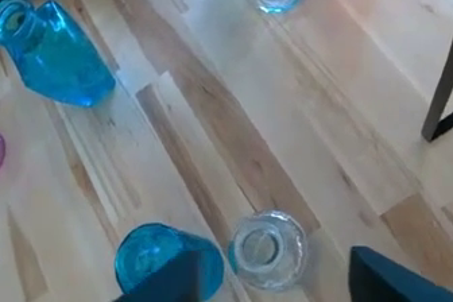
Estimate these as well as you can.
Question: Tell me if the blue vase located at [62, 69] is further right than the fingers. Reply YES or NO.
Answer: NO

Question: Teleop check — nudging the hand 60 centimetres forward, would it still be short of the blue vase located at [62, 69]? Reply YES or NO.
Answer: NO

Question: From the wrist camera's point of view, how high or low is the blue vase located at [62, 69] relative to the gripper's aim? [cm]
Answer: About 1.9 centimetres up.

